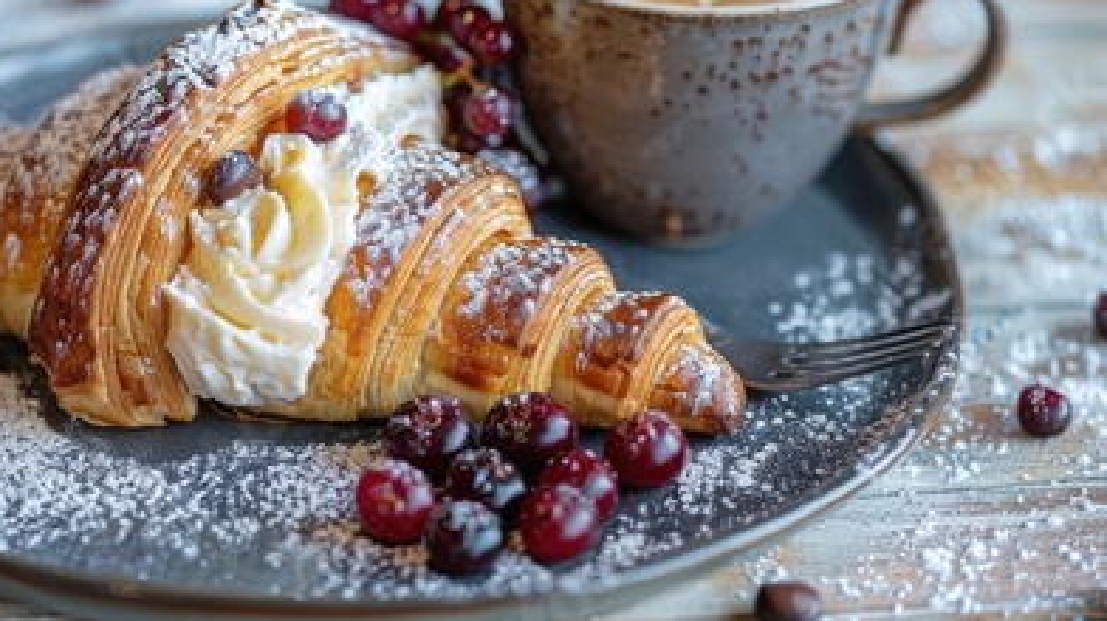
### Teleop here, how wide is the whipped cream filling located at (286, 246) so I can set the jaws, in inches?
1 in.

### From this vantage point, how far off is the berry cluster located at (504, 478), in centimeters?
46 cm.

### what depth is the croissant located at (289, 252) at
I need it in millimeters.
484 mm.

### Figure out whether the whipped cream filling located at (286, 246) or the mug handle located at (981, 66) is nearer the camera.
The whipped cream filling.

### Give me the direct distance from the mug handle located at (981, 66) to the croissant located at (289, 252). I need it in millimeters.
172 mm.

